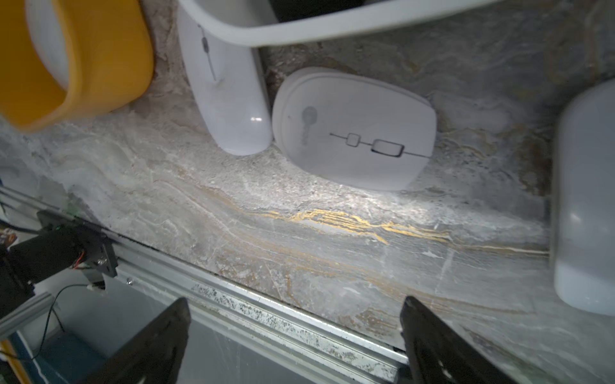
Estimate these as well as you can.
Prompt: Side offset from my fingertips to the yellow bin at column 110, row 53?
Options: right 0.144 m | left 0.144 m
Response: left 0.144 m

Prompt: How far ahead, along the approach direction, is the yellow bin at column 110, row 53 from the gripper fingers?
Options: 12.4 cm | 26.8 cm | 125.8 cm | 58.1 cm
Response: 12.4 cm

